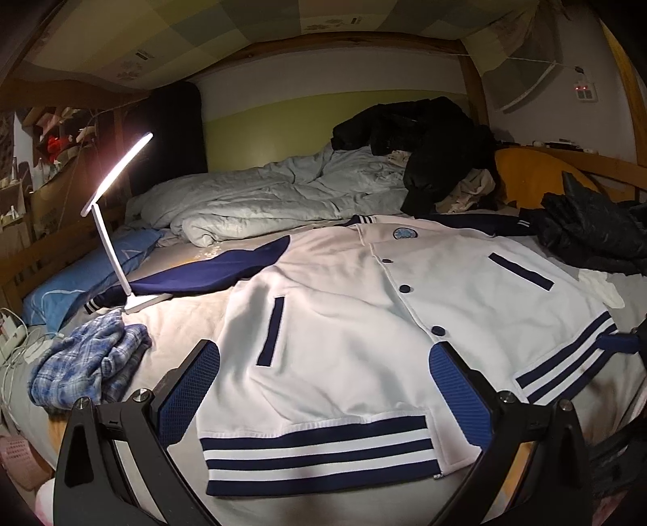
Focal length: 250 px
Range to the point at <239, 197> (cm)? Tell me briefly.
The estimated depth of the point at <239, 197> from the camera is 89.8 cm.

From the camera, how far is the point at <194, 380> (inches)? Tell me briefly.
The estimated depth of the point at <194, 380> from the camera is 3.3 in.

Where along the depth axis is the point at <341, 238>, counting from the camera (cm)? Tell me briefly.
Measured from the camera, the point at <341, 238> is 58.0 cm away.

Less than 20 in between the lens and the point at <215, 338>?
Yes.

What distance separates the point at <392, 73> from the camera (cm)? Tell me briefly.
The estimated depth of the point at <392, 73> from the camera is 94.0 cm.

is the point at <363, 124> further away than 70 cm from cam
Yes.

